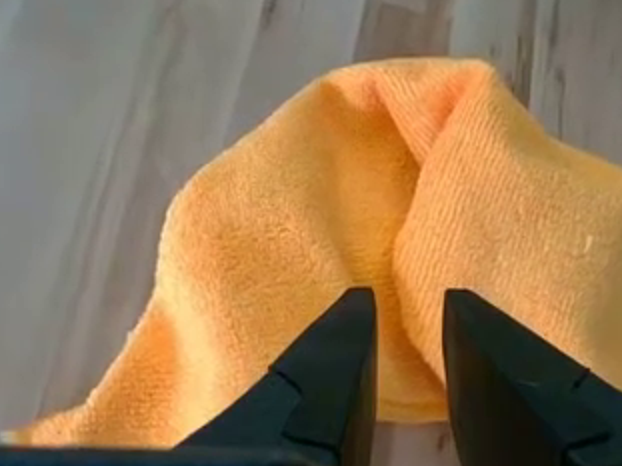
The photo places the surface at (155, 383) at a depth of 19.8 cm.
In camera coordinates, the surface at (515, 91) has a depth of 30.1 cm.
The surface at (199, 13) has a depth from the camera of 27.6 cm.
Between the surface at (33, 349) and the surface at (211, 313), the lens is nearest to the surface at (211, 313).
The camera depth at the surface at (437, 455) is 24.3 cm.
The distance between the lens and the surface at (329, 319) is 9.2 cm.
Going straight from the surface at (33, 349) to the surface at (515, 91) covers 23.1 cm.
